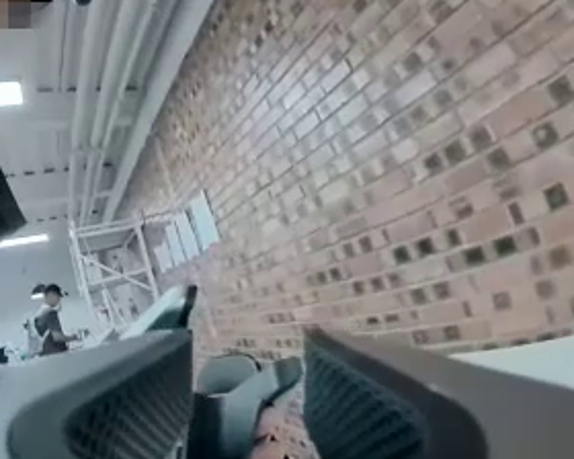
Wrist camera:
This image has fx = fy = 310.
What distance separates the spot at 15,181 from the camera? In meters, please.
2.844 m
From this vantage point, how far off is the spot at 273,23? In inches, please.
37.8 in
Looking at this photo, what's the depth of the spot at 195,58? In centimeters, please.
140.3 cm
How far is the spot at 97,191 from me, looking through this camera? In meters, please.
3.295 m
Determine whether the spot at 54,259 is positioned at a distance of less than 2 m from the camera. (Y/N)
N
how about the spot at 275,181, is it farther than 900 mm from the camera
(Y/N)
Y
